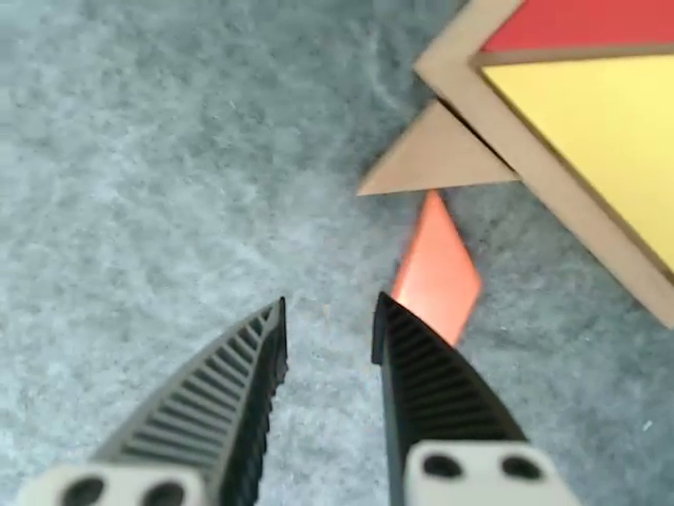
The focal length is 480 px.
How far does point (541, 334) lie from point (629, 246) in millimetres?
38

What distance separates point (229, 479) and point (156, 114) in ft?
0.31

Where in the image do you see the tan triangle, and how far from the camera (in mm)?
(437, 158), 130 mm

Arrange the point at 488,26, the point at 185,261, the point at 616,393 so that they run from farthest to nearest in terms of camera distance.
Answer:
the point at 616,393 → the point at 185,261 → the point at 488,26

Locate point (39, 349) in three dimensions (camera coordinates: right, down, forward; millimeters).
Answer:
(-95, 34, 159)

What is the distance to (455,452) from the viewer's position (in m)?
0.07

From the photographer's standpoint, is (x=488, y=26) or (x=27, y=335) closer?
(x=488, y=26)

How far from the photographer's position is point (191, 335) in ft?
0.51

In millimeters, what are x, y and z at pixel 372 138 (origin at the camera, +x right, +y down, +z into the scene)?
(13, -29, 130)

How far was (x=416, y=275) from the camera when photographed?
14.4 centimetres

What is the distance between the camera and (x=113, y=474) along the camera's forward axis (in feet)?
0.23

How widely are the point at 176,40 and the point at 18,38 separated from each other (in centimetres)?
4.2

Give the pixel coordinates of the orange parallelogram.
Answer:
(437, 269)

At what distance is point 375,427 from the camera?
17.1 centimetres

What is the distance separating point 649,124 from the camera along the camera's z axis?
0.12 metres

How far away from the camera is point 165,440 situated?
81 mm

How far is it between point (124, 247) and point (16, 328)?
0.05 m

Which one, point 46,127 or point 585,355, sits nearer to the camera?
point 46,127

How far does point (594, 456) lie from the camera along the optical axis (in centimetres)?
17.8
